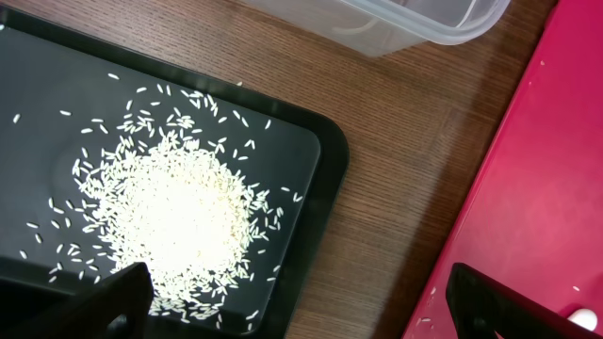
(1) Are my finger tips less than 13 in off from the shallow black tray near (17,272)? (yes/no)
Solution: Yes.
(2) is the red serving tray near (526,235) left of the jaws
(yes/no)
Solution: No.
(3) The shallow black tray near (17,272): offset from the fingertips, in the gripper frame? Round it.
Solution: 20 cm to the left, 8 cm down and 9 cm forward.
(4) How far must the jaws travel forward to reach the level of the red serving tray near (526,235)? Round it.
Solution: About 12 cm.
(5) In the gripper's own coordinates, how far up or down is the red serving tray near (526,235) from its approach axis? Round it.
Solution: 8 cm down.
